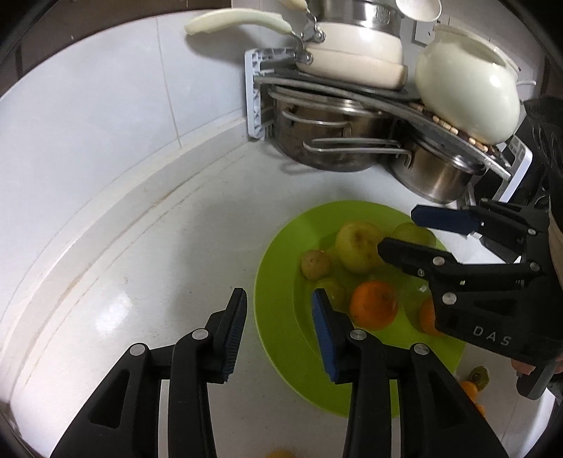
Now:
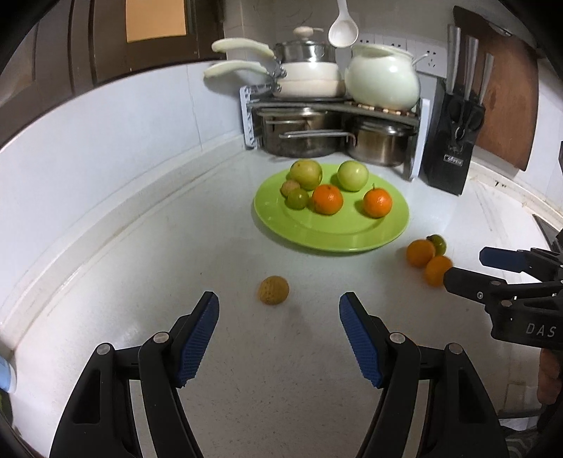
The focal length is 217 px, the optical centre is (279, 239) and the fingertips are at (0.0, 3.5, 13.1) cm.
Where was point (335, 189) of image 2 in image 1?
[391, 295]
